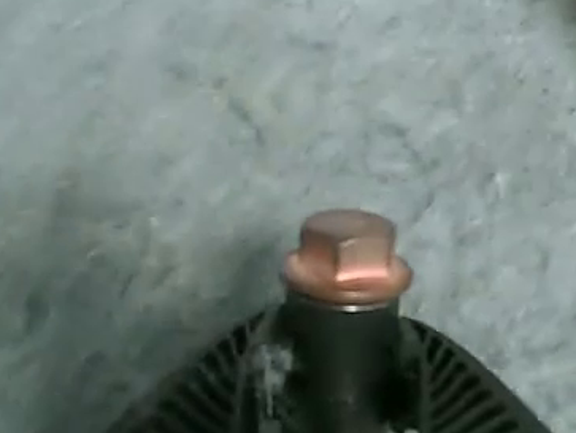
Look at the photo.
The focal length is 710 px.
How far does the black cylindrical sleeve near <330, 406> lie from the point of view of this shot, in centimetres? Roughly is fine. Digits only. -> 11
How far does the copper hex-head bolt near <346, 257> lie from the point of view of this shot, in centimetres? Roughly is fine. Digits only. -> 10
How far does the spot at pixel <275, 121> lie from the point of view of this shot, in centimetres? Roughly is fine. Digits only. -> 20
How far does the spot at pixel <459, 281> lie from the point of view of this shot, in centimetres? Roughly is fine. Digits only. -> 16
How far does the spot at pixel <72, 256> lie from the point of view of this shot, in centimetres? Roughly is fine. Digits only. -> 18
